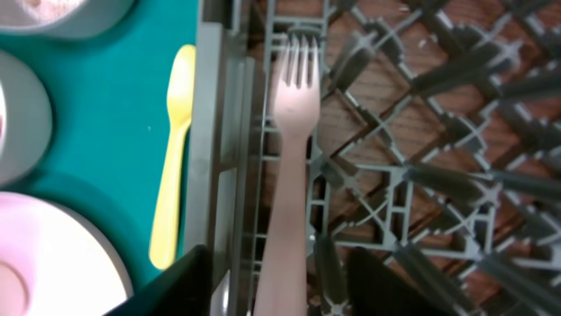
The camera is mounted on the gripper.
Query: How big is the sideways gap from the hand to the teal tray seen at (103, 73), and which way?
A: 133 mm left B: 133 mm right
Result: A
Query: Which side of the fingers is the yellow spoon on, and how far over?
A: 68 mm right B: 68 mm left
Result: B
Query: The yellow spoon: still ahead of the fingertips after they advance 200 mm in the direction they face?
A: No B: Yes
Result: A
Query: Work out whether, in its camera frame, the gripper shifts up or down to point straight at the teal tray.
A: down B: up
Result: B
Query: Forward distance along the approach axis, fingertips to the teal tray?
A: 574 mm B: 148 mm C: 292 mm D: 75 mm
Result: B
Query: Up or down from the gripper's aim in the wrist cam: how far to the yellow spoon?
A: 38 mm up B: 38 mm down
Result: A
